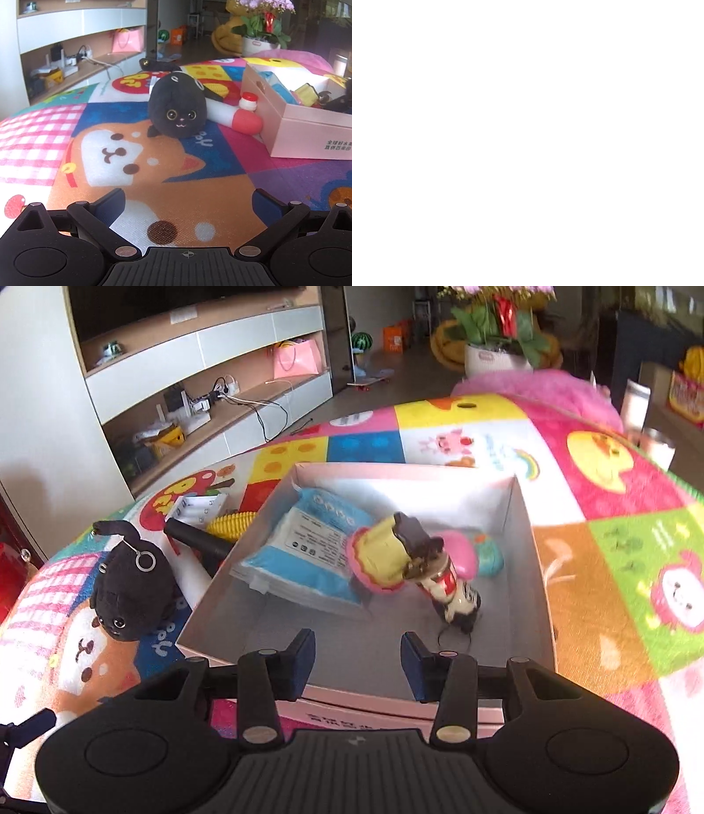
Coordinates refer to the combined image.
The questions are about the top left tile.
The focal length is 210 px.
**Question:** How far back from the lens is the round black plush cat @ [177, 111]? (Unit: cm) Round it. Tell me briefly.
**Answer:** The camera is separated from the round black plush cat @ [177, 111] by 22 centimetres.

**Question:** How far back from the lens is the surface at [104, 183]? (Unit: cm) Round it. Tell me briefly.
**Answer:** The camera is separated from the surface at [104, 183] by 19 centimetres.

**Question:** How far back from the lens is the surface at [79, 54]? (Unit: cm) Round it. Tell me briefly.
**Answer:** The camera is separated from the surface at [79, 54] by 163 centimetres.

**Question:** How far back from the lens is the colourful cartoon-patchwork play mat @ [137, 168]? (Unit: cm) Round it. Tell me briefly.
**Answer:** The camera is separated from the colourful cartoon-patchwork play mat @ [137, 168] by 21 centimetres.

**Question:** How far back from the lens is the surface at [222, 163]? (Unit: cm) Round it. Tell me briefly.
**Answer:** The camera is separated from the surface at [222, 163] by 22 centimetres.

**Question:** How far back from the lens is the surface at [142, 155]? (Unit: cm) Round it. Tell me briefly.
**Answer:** The camera is separated from the surface at [142, 155] by 23 centimetres.

